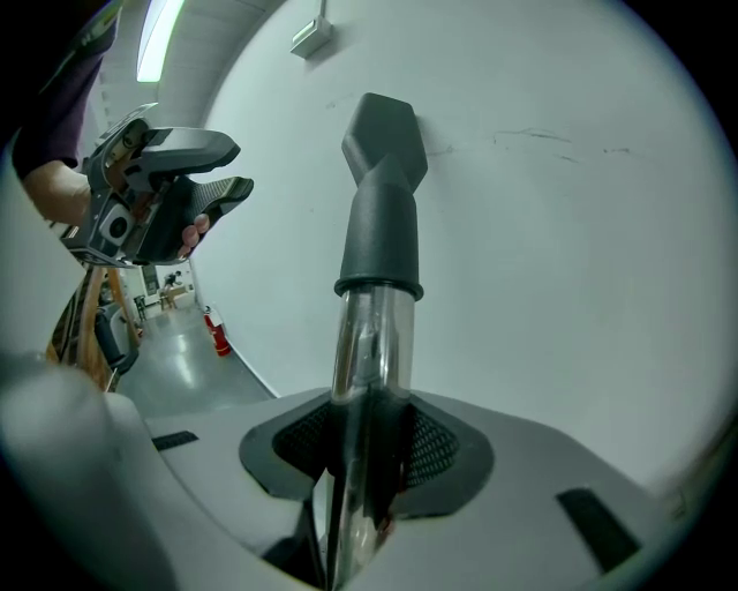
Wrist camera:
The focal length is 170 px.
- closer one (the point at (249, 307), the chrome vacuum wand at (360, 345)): The chrome vacuum wand at (360, 345).
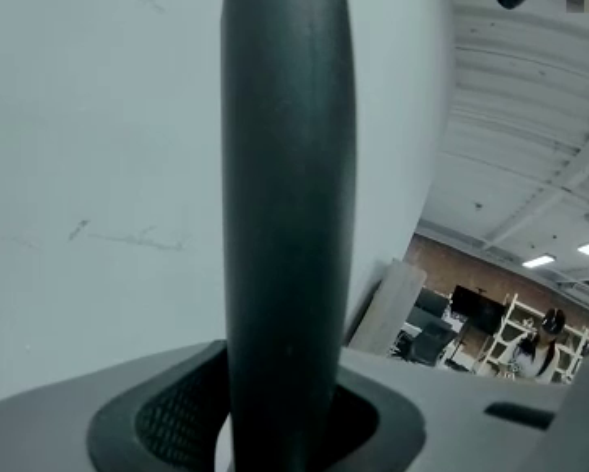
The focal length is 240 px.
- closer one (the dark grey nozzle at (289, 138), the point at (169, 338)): The dark grey nozzle at (289, 138).
